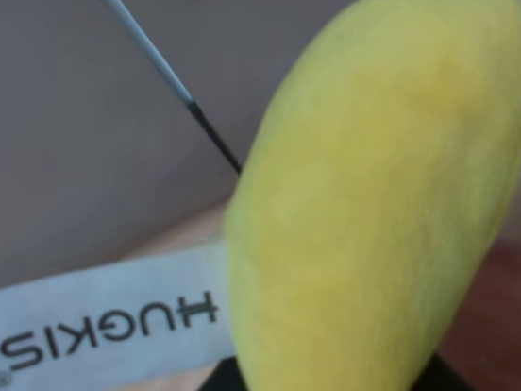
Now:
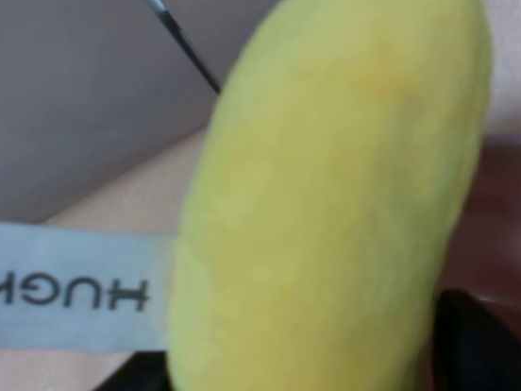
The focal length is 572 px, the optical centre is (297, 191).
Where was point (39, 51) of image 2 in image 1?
[83, 138]
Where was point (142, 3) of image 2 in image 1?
[174, 97]
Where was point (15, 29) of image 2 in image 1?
[64, 120]
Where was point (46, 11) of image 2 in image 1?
[93, 106]
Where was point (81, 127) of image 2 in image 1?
[113, 201]
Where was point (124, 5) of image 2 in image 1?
[159, 99]
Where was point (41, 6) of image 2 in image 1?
[88, 101]
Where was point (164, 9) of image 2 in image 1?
[193, 101]
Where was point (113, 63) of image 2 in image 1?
[146, 146]
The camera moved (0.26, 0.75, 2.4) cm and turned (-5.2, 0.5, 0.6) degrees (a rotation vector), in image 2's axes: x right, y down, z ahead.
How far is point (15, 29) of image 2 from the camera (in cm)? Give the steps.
Match in image 1: (64, 120)
Lens distortion: small
Corrected for the turn = (64, 120) rotated by (5.2, -0.5, -0.6) degrees = (53, 69)
Shift in y = 69 − 29 = 40 px
Pixels from centre = 69 − 191 = -122 px
Depth = (focal length × move down − pixels from centre × move ahead) ÷ shift = (572 × 0.75 − (-122) × 2.4) ÷ 40 = (429 − (-292.8)) ÷ 40 = 721.8 ÷ 40 = 18.0 cm
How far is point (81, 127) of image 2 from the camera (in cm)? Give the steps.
Match in image 1: (113, 201)
Lens distortion: small
Corrected for the turn = (113, 201) rotated by (5.2, -0.5, -0.6) degrees = (107, 151)
Shift in x = 107 − 81 = 26 px
Pixels from centre = 107 − 297 = -190 px
Depth = (focal length × move right − pixels from centre × move ahead) ÷ shift = (572 × 0.26 − (-190) × 2.4) ÷ 26 = (148.72 − (-456)) ÷ 26 = 604.72 ÷ 26 = 23.3 cm
